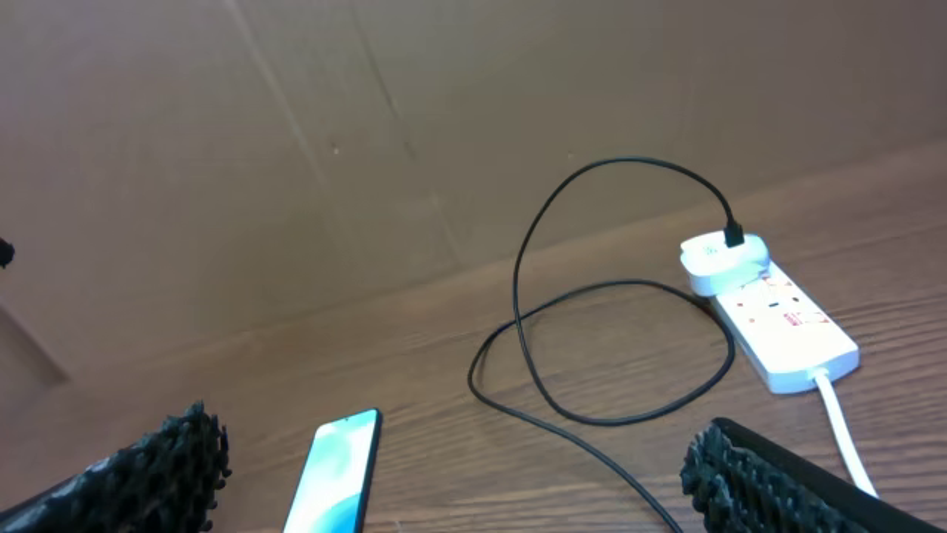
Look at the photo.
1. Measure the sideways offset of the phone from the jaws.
Left 4.8 inches.
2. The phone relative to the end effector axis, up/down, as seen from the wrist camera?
Down 11.3 inches.
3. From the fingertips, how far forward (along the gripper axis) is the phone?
About 8.6 inches.
